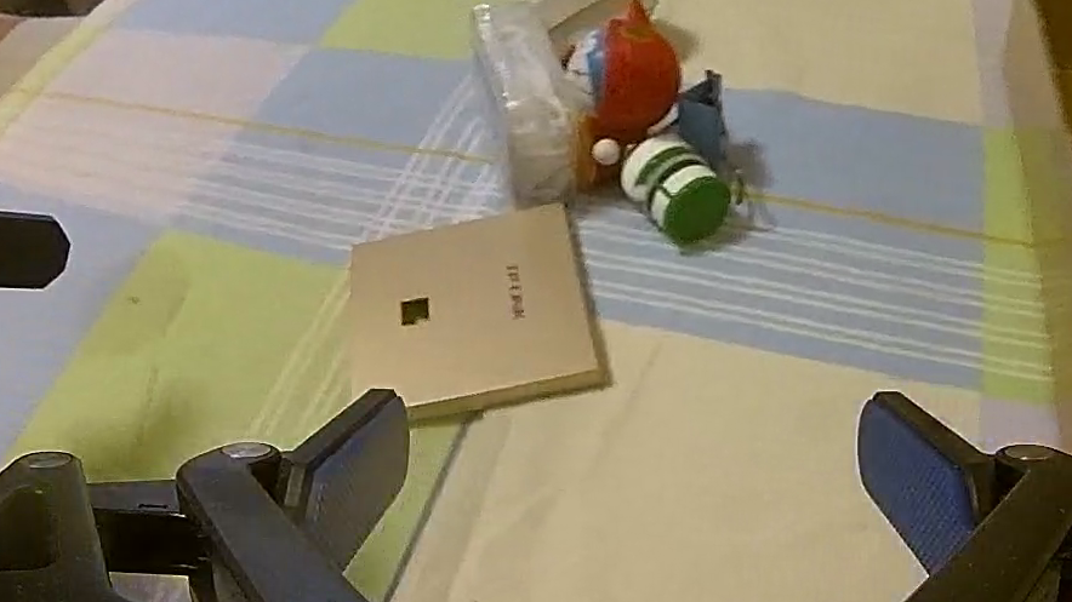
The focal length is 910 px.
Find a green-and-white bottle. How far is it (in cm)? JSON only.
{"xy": [674, 188], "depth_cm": 33.6}
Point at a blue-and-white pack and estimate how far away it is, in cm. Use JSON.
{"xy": [529, 103], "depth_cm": 34.5}
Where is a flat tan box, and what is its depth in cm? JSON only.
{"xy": [480, 321], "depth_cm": 31.9}
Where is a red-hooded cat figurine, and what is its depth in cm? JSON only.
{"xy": [626, 79], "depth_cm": 34.3}
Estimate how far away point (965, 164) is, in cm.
37.3
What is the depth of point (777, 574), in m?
0.25
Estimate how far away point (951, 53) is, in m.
0.43
